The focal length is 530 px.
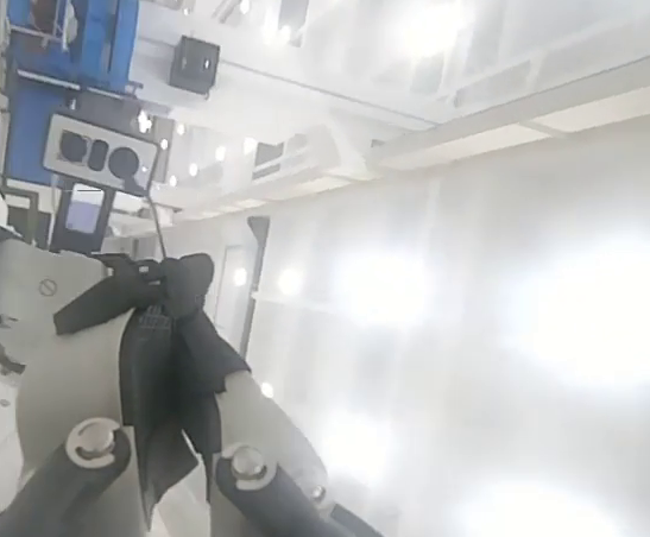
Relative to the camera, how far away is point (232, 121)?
6.17 m

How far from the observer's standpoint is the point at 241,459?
8.8 cm

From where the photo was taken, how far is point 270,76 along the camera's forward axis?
5950 millimetres

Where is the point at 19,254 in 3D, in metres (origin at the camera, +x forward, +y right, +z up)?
(0.223, -0.143, 0.007)

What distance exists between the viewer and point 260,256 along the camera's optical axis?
7.45m

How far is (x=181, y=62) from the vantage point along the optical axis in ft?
18.06

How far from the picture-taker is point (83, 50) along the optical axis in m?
4.89

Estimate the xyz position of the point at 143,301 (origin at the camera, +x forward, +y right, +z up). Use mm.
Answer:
(123, -45, -8)

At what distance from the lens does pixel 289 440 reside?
0.10m

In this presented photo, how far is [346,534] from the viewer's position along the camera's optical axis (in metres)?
0.08

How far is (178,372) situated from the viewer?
0.396 feet
